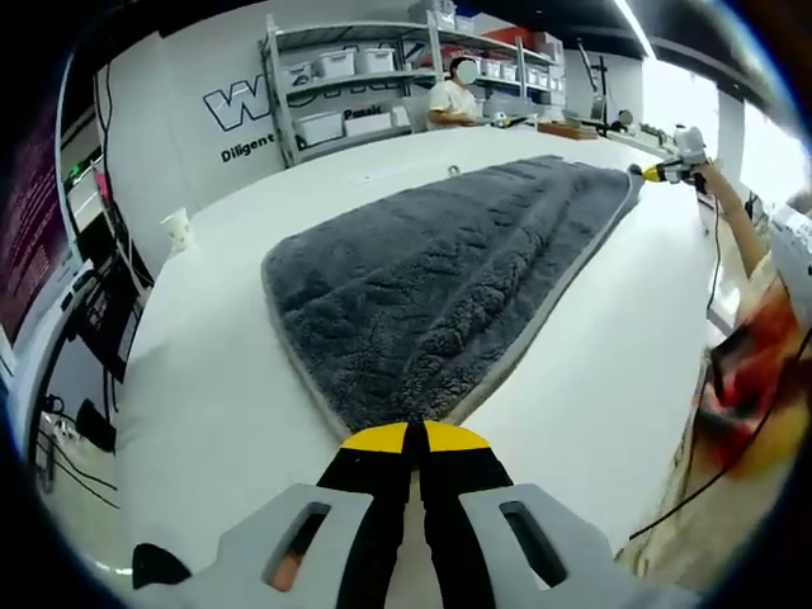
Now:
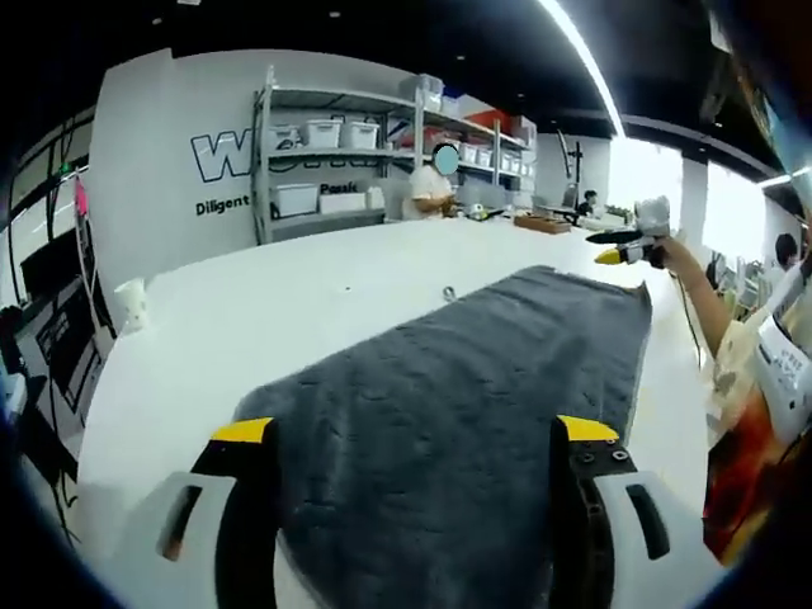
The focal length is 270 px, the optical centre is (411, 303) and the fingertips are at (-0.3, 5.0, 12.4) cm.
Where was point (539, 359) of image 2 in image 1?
[520, 208]
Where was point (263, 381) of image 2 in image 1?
[289, 238]
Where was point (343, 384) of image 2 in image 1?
[349, 225]
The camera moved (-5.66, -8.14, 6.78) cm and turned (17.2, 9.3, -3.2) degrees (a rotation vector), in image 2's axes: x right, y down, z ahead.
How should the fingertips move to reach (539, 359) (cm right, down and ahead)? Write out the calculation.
In image 1: (520, 208)
Lens distortion: small
With the camera's turn undone = (520, 208) rotated by (-17.2, -9.3, 3.2) degrees = (470, 300)
Disparity in x = 470 - 539 = -69 px
Pixels from centre = 470 - 411 = 59 px
Depth = (focal length × move right - pixels from centre × move ahead) / disparity = (270 × (-5.66) - 59 × 6.78) / (-69) = (-1528.2 - 400.02) / (-69) = -1928.22 / (-69) = 27.9 cm
Right of the camera ≈ 14.7 cm
Down from the camera ≈ 6.4 cm
Offset = (right, down, depth) - fingertips = (14.7, 6.4, 27.9) - (-0.3, 5.0, 12.4) = (15.0, 1.4, 15.5) cm
Would the fingertips close on that exact spot? no
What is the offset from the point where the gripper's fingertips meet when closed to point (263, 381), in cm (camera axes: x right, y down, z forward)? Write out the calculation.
In image 1: (289, 238)
Lens distortion: too large to triangulate
Depth by eye ≈ 24.6 cm
Right of the camera ≈ -15.7 cm
Down from the camera ≈ 8.2 cm
Offset = (right, down, depth) - fingertips = (-15.7, 8.2, 24.6) - (-0.3, 5.0, 12.4) = (-15.4, 3.2, 12.2) cm
Would the fingertips close on that exact spot? no
